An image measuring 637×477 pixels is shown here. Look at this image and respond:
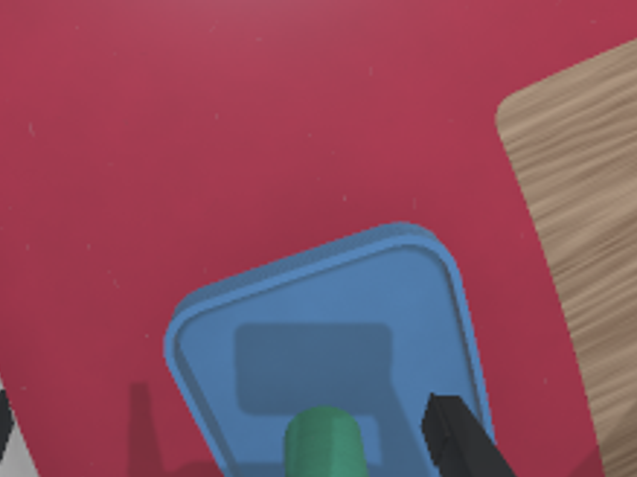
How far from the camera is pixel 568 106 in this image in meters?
0.284

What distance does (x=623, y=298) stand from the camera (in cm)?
31.7

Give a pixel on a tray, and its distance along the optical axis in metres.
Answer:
(344,362), 0.315 metres

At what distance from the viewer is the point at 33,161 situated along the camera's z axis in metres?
0.275

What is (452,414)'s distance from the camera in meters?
0.145

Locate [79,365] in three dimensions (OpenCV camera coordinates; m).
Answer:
(-0.127, 0.066, 0.309)

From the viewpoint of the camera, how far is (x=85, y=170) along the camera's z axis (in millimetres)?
279

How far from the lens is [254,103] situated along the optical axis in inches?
10.88

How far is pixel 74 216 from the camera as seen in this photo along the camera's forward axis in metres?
0.285

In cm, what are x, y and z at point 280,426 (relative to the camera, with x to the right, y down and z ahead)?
(-2.0, 10.1, 32.5)

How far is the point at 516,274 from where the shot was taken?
309 mm
